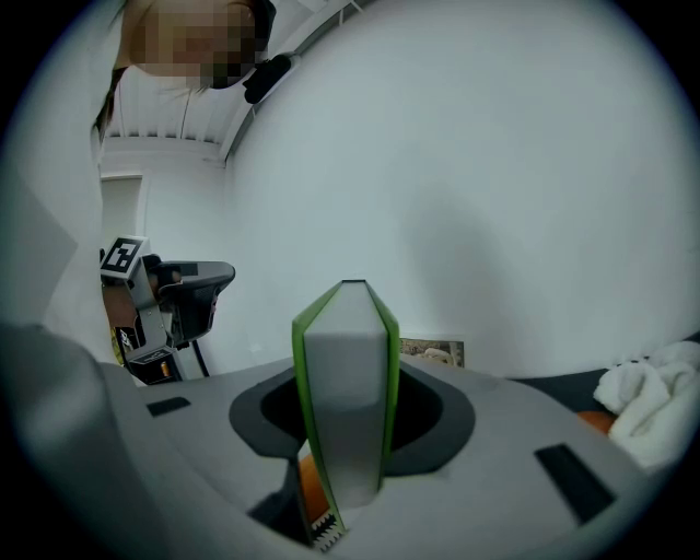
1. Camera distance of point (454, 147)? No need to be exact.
Looks like 35 cm.
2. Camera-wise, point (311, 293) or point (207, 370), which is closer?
Point (311, 293) is closest.
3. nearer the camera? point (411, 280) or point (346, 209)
Closer: point (411, 280)
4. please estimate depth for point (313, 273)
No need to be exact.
Depth: 78 cm.
